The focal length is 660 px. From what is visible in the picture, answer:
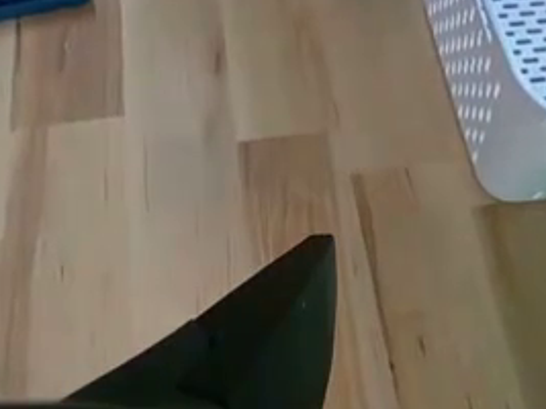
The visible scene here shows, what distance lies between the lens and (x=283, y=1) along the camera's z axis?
314 mm

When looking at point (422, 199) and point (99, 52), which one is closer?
point (422, 199)

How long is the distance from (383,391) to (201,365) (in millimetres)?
189

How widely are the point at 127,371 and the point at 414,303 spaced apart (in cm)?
20.0

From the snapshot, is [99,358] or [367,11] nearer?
[99,358]

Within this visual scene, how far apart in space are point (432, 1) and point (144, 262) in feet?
0.55

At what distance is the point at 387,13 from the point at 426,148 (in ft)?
0.25

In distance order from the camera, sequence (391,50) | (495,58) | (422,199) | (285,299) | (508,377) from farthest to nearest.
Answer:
(391,50), (422,199), (508,377), (495,58), (285,299)

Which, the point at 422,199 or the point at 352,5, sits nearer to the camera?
the point at 422,199

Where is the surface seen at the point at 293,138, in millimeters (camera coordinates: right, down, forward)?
(10, -29, 285)

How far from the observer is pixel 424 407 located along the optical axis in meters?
0.24

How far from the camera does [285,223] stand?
269mm

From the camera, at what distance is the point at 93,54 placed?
30.3cm

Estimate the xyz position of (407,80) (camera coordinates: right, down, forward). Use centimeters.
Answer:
(6.2, -5.7, 29.5)

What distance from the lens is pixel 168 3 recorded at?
0.31m

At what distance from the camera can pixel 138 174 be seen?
0.28 m

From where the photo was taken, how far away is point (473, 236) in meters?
0.26

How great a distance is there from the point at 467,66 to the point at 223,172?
0.11 m

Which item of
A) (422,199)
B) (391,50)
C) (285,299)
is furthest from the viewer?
(391,50)

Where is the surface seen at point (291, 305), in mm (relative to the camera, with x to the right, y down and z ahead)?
(3, 12, 79)

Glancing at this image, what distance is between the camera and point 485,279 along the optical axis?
10.13 inches

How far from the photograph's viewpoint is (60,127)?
0.29 metres

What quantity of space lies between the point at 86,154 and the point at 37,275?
0.05m
